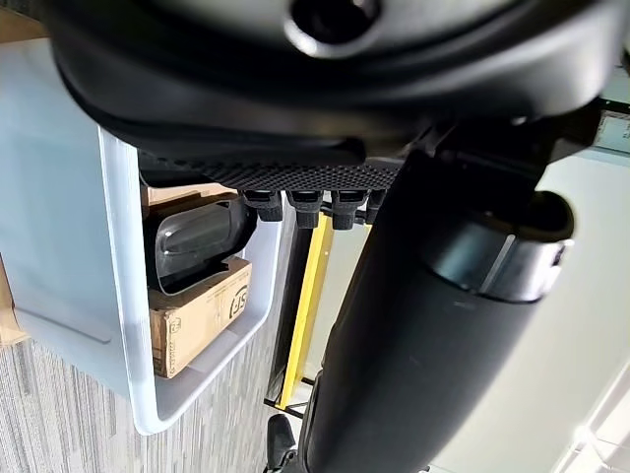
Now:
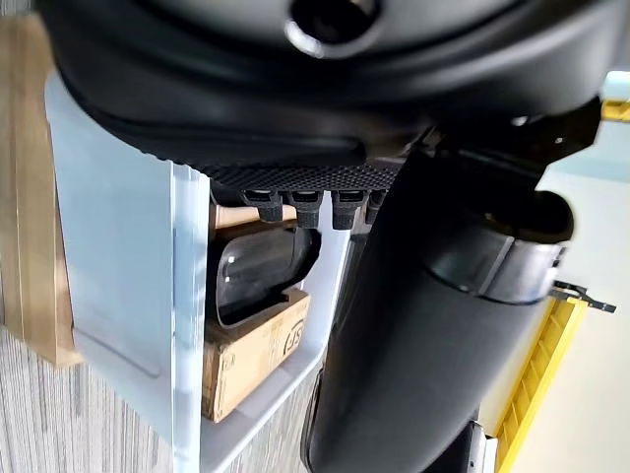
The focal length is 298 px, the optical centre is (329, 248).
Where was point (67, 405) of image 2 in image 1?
[15, 385]
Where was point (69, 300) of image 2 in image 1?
[5, 282]
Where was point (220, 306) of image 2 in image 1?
[161, 277]
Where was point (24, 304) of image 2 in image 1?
out of view
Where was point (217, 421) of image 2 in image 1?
[170, 377]
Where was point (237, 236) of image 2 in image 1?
[173, 212]
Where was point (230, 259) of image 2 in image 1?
[167, 233]
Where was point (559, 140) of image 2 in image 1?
on the gripper
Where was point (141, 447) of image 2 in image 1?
[97, 419]
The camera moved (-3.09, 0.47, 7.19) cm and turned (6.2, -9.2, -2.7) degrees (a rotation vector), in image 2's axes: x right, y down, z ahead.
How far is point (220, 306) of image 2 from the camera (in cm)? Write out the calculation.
Match in image 1: (161, 277)
Lens distortion: small
Corrected for the turn = (161, 277) rotated by (-6.2, 9.2, 2.7) degrees = (216, 300)
Parallax in y = 300 - 306 = -6 px, too small to triangulate
Depth ≈ 41.8 cm
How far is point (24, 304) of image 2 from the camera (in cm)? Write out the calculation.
Match in image 1: out of view, so can't triangulate
Depth ≈ 49.7 cm
